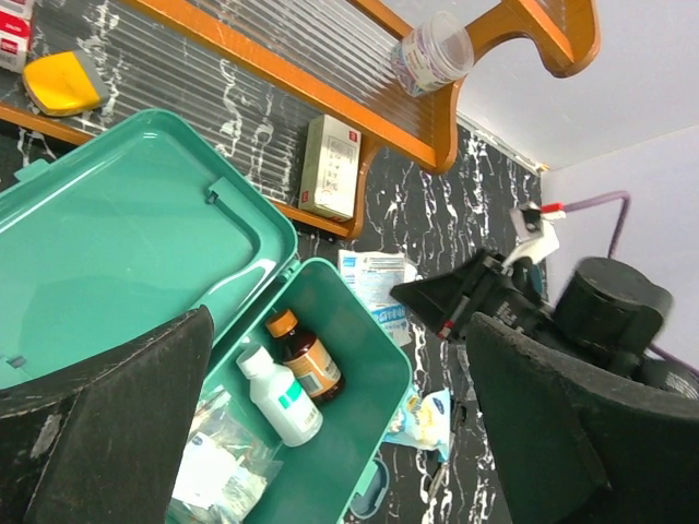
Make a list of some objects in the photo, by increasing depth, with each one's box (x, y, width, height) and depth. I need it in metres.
green plastic box: [0, 110, 412, 414], 0.310 m
yellow plastic object: [23, 50, 86, 67], 0.340 m
clear plastic bag: [169, 388, 113, 136], 0.344 m
clear plastic jar: [391, 11, 83, 86], 0.372 m
white bottle: [237, 346, 86, 100], 0.392 m
brown glass bottle: [266, 309, 79, 94], 0.421 m
beige cardboard box: [298, 116, 64, 106], 0.483 m
white blue packet: [384, 384, 67, 78], 0.531 m

